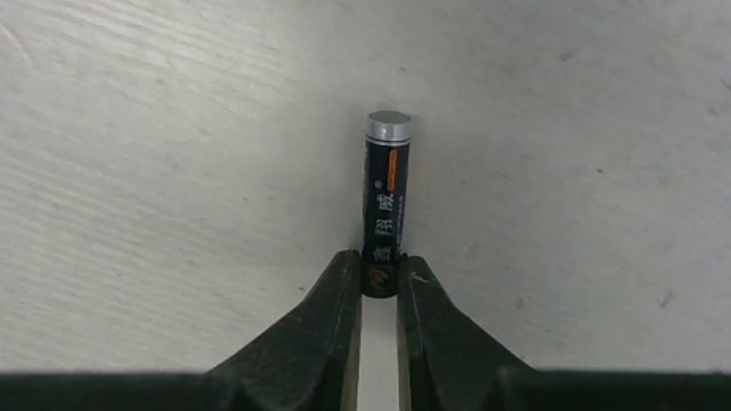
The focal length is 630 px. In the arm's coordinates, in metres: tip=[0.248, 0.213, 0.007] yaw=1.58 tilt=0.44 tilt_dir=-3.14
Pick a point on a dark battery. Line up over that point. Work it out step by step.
Dark battery: at (385, 192)
Going straight down, the gripper lands at: (378, 257)
Error right in the picture ≈ 0.001 m
Error up in the picture ≈ 0.022 m
Picture right, in the arm's axes = (cos(yaw), sin(yaw)) = (cos(1.58), sin(1.58)) = (-0.009, 1.000)
Picture up, in the arm's axes = (-sin(yaw), cos(yaw)) = (-1.000, -0.009)
Move = error right × picture right + error up × picture up = 0.001 × (-0.009, 1.000) + 0.022 × (-1.000, -0.009) = (-0.022, 0.001) m
Goal = tip + move = (0.248, 0.213) + (-0.022, 0.001) = (0.226, 0.214) m
Length of the move = √((-0.022)² + 0.001²) = 0.022 m
Already lined up (within 0.02 m)? 0.022 ≥ 0.02, so no
